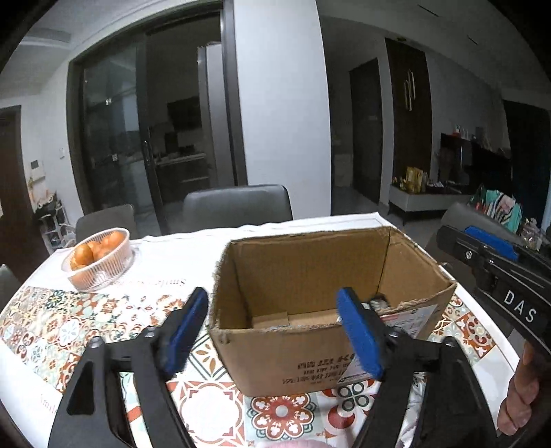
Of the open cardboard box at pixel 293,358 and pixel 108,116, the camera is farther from pixel 108,116.
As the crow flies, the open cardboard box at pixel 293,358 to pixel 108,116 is 196 centimeters.
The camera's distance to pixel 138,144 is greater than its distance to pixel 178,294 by 89 centimeters.
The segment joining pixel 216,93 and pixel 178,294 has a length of 141 centimeters.
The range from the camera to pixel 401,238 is 24 centimeters.
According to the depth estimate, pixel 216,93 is 122 centimeters from the camera.
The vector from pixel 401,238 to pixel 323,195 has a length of 128 centimeters.
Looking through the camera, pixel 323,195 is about 147 centimeters away.
